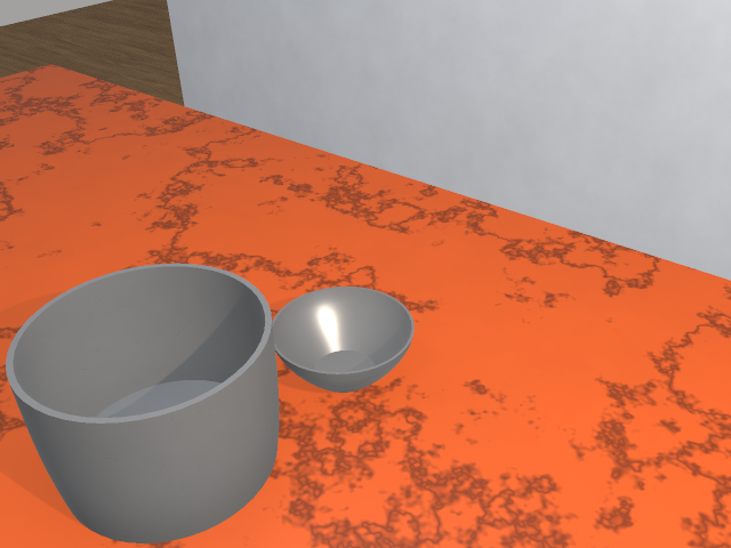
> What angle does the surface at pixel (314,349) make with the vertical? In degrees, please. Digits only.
43
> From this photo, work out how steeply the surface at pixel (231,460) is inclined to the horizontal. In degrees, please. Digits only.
87
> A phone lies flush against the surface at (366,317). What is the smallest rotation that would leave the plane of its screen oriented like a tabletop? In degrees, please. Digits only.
55
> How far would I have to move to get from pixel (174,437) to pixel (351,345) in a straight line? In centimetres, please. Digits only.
19.0
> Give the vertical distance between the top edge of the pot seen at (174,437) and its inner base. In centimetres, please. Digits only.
8.7
